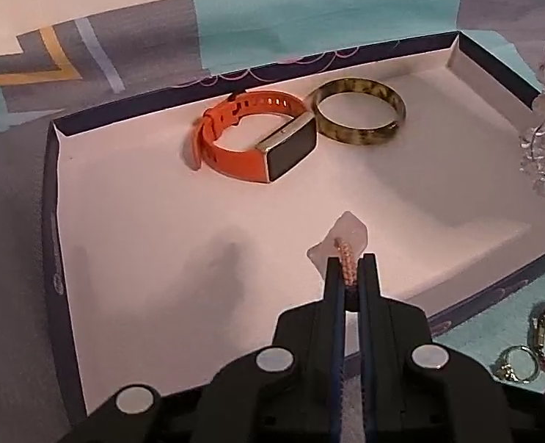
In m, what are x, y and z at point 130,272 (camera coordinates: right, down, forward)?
(-0.069, 0.026, 0.212)

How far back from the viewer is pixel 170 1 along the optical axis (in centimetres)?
31.1

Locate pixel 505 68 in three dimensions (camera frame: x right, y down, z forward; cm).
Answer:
(16.0, -10.4, 27.0)

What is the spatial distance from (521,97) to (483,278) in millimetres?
143

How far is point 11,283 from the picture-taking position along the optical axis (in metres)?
0.21

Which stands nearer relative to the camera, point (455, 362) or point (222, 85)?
point (455, 362)

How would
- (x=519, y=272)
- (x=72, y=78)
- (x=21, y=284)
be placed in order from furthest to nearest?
1. (x=72, y=78)
2. (x=21, y=284)
3. (x=519, y=272)

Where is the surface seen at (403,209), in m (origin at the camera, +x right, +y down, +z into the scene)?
(0.069, -0.006, 0.231)

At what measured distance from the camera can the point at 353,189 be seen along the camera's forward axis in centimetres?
24.2

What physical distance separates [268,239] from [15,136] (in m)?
0.20

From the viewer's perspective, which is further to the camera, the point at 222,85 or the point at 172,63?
the point at 172,63

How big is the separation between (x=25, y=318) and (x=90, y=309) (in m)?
0.04

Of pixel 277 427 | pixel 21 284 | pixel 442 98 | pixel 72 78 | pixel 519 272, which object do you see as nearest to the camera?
pixel 277 427

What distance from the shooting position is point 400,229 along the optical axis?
0.22 metres

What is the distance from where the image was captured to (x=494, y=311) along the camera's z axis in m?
0.19

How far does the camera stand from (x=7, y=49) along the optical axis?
285mm

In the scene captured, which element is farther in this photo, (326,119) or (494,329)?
(326,119)

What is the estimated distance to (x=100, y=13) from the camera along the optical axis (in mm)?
303

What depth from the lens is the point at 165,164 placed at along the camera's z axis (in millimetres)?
257

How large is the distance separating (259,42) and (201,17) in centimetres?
5.4

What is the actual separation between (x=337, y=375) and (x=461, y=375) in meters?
0.02

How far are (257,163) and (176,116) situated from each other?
71 mm

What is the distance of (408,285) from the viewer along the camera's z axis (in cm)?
20.2
